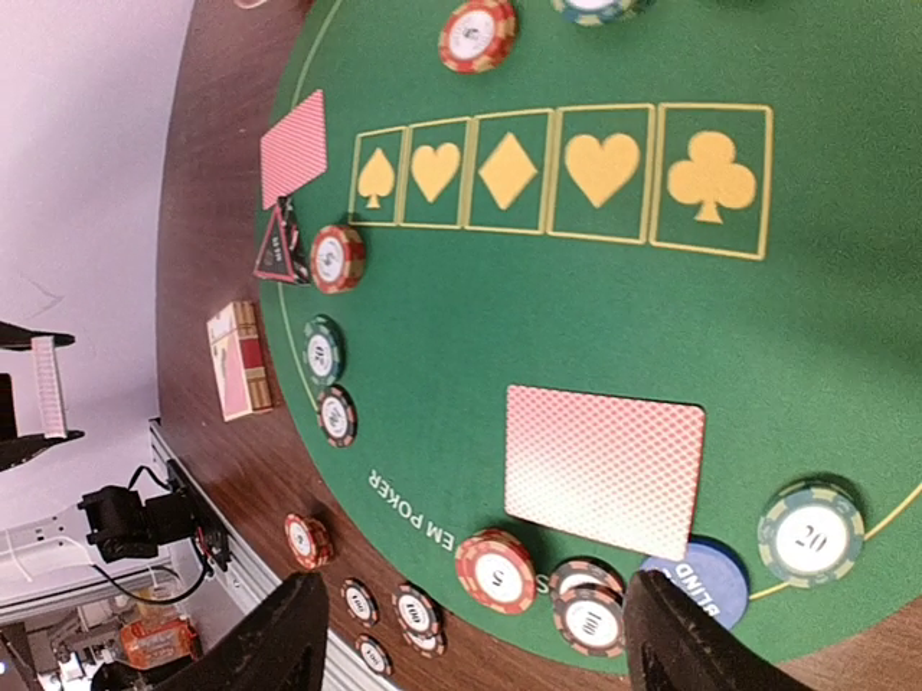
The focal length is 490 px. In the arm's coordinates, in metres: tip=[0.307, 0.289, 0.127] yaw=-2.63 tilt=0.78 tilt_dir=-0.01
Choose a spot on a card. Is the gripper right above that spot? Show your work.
Card: pixel (602, 468)
Going straight down, the gripper lands at: (660, 467)
Gap right in the image: about -0.025 m
Gap up in the image: about -0.004 m
Image right, in the arm's axes = (cos(yaw), sin(yaw)) = (cos(-2.63), sin(-2.63)) = (-0.872, -0.490)
Image up, in the arm's axes = (-sin(yaw), cos(yaw)) = (0.490, -0.872)
Move = gap right * image right + gap up * image up = -0.025 * (-0.872, -0.490) + (-0.004) * (0.490, -0.872) = (0.020, 0.016) m
Target = tip + move = (0.307, 0.289) + (0.020, 0.016) = (0.327, 0.305) m
Length of the move = sqrt(0.020^2 + 0.016^2) = 0.026 m
Lined up (within 0.02 m)? 0.026 >= 0.02, so no
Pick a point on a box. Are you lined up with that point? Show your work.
Box: pixel (241, 380)
Going straight down, the gripper lands at: (660, 467)
Gap right in the image: about -0.315 m
Gap up in the image: about 0.012 m
Image right, in the arm's axes = (cos(yaw), sin(yaw)) = (cos(-2.63), sin(-2.63)) = (-0.872, -0.490)
Image up, in the arm's axes = (-sin(yaw), cos(yaw)) = (0.490, -0.872)
Move = gap right * image right + gap up * image up = -0.315 * (-0.872, -0.490) + 0.012 * (0.490, -0.872) = (0.281, 0.144) m
Target = tip + move = (0.307, 0.289) + (0.281, 0.144) = (0.588, 0.433) m
Length of the move = sqrt(0.281^2 + 0.144^2) = 0.316 m
Lined up (within 0.02 m)? 0.316 >= 0.02, so no
